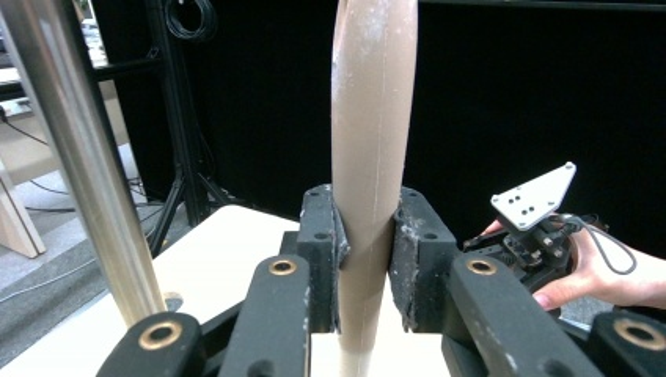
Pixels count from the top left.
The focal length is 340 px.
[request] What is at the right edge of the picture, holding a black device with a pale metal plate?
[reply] It is a person's hand.
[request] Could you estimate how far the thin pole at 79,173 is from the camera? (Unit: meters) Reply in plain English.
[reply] 0.11 m, roughly.
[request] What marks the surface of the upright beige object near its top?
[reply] Whitish smudges
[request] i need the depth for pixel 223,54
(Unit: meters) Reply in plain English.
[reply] Approximately 1.26 m.
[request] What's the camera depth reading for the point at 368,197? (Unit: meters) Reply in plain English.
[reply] Maybe 0.09 m.
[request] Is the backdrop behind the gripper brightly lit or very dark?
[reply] Very dark
